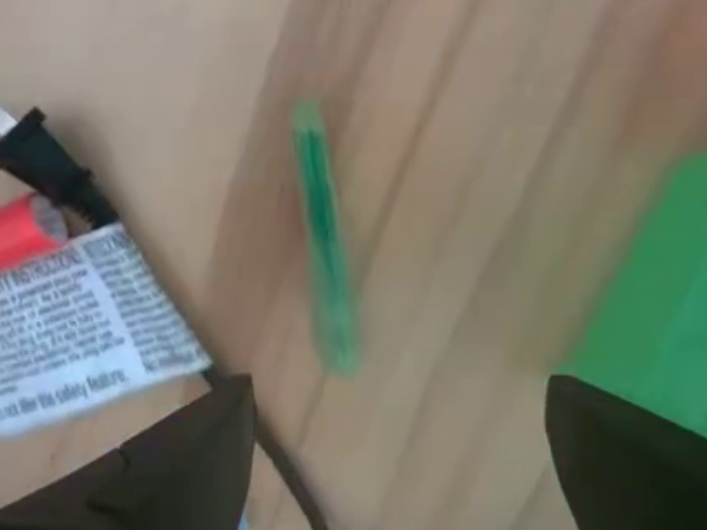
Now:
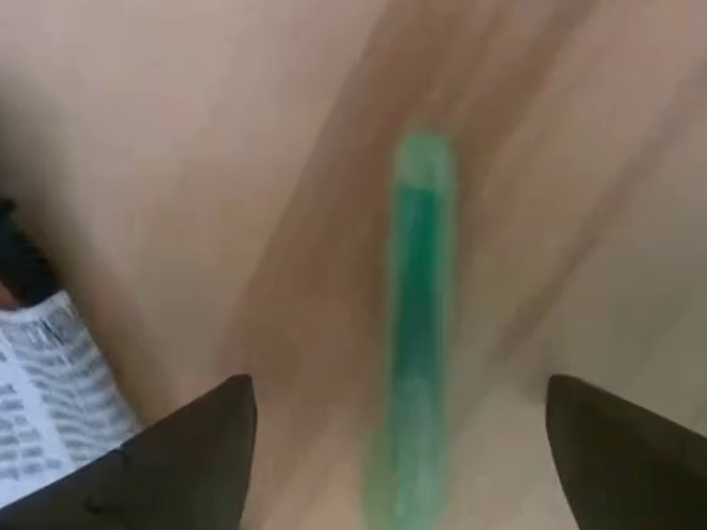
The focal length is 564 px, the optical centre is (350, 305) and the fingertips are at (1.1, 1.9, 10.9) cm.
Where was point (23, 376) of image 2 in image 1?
[99, 282]
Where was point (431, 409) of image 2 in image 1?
[340, 265]
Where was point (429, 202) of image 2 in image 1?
[313, 138]
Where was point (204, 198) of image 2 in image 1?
[194, 158]
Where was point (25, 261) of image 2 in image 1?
[99, 204]
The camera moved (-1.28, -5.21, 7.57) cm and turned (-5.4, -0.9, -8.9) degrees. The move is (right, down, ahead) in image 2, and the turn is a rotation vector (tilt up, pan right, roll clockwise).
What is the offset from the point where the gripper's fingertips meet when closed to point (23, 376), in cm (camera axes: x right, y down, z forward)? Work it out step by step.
In image 1: (99, 282)
Lens distortion: small
Corrected for the turn = (99, 282) rotated by (5.4, 0.9, 8.9) degrees = (117, 191)
Shift in y = 191 − 376 = -185 px
Pixels from centre = 191 − 305 = -114 px
Depth = (focal length × move down − pixels from centre × move ahead) ÷ shift = (564 × (-5.21) − (-114) × 7.57) ÷ (-185) = (-2938.44 − (-862.98)) ÷ (-185) = -2075.46 ÷ (-185) = 11.2 cm
Right of the camera = (x − centre x) × depth ÷ focal length = (23 − 350) × 11.2 ÷ 564 = -6.5 cm
Down from the camera = (y − centre y) × depth ÷ focal length = (376 − 305) × 11.2 ÷ 564 = 1.4 cm
Offset = (right, down, depth) − fingertips = (-6.5, 1.4, 11.2) − (1.1, 1.9, 10.9) = (-7.6, -0.5, 0.3) cm
Between the fingers? no
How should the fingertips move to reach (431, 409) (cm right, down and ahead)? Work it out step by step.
In image 1: (340, 265)
Lens distortion: small
Corrected for the turn = (340, 265) rotated by (5.4, 0.9, 8.9) degrees = (359, 211)
Shift in y = 211 − 409 = -198 px
Pixels from centre = 211 − 305 = -94 px
Depth = (focal length × move down − pixels from centre × move ahead) ÷ shift = (564 × (-5.21) − (-94) × 7.57) ÷ (-198) = (-2938.44 − (-711.58)) ÷ (-198) = -2226.86 ÷ (-198) = 11.2 cm
Right of the camera = (x − centre x) × depth ÷ focal length = (431 − 350) × 11.2 ÷ 564 = 1.6 cm
Down from the camera = (y − centre y) × depth ÷ focal length = (409 − 305) × 11.2 ÷ 564 = 2.1 cm
Offset = (right, down, depth) − fingertips = (1.6, 2.1, 11.2) − (1.1, 1.9, 10.9) = (0.5, 0.2, 0.3) cm
Between the fingers? yes
